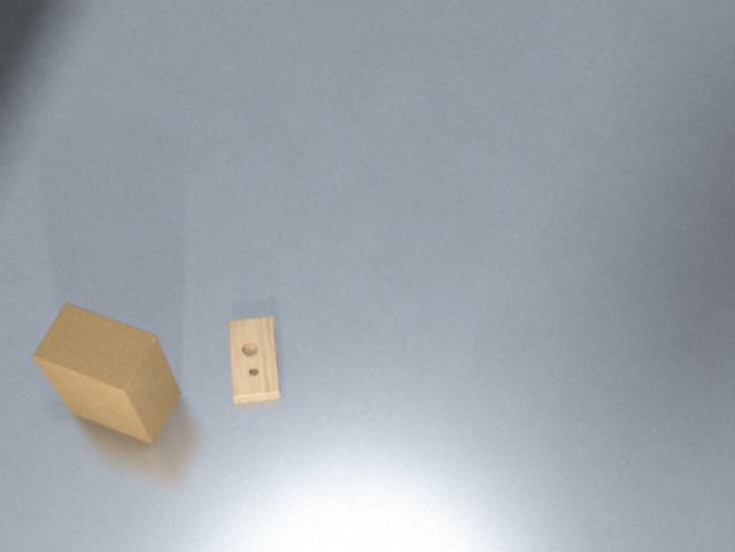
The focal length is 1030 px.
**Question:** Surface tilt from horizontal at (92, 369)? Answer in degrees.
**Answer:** 0

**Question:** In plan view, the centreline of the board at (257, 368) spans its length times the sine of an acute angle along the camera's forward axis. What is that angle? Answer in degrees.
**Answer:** 83

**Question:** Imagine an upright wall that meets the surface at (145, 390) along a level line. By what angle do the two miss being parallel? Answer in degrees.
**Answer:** 0

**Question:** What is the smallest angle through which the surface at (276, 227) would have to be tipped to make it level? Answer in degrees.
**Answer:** 0

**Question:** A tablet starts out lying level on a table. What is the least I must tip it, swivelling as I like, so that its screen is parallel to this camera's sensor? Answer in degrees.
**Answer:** 30

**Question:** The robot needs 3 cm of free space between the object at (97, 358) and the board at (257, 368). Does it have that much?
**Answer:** yes

